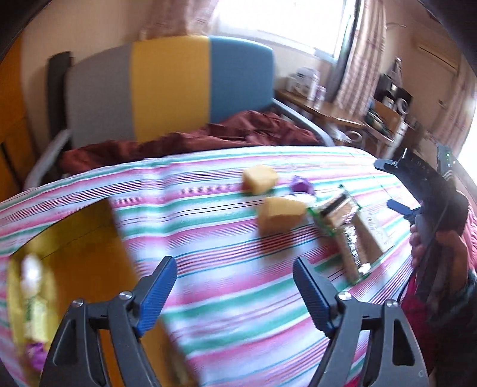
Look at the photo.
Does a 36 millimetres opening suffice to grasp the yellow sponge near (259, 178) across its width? no
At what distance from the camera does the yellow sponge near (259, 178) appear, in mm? It's 329 millimetres away.
